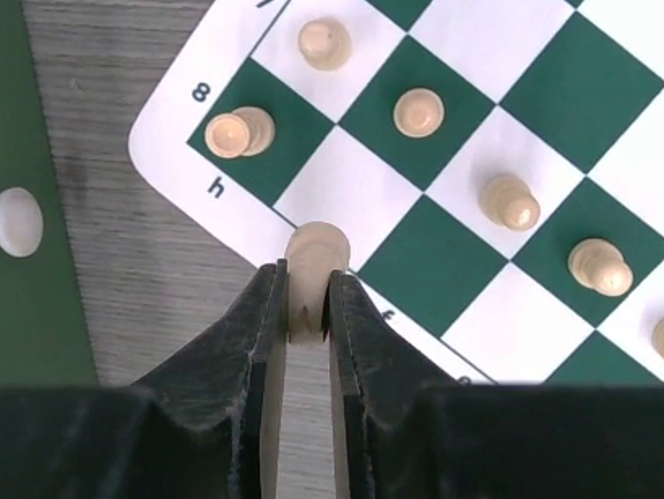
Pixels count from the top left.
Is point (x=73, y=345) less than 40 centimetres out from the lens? Yep
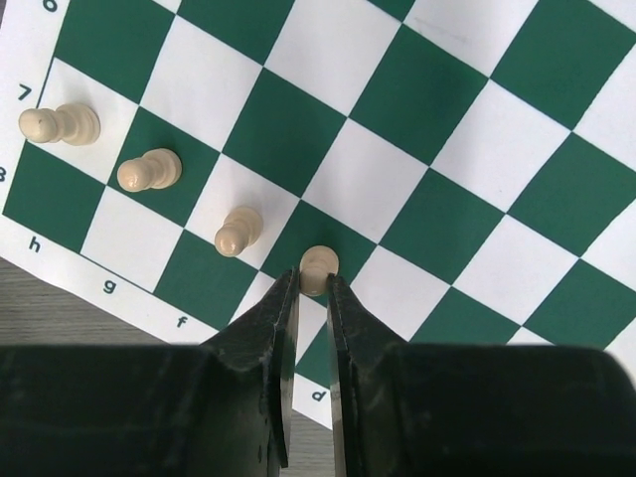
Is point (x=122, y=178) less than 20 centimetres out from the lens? Yep
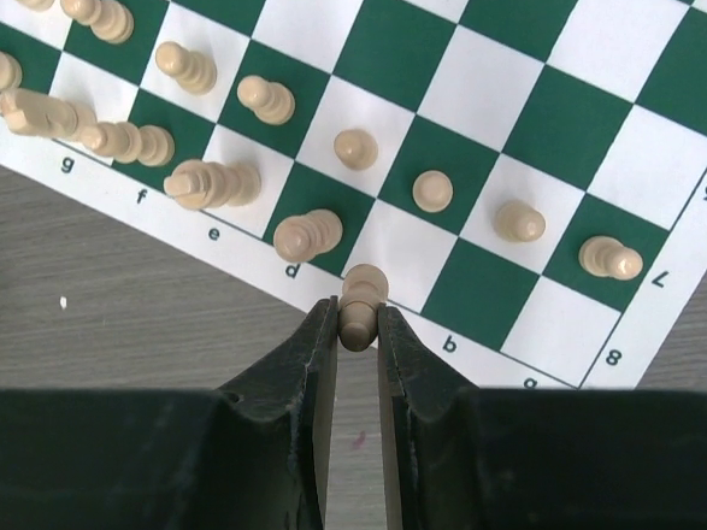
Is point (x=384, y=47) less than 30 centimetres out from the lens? Yep
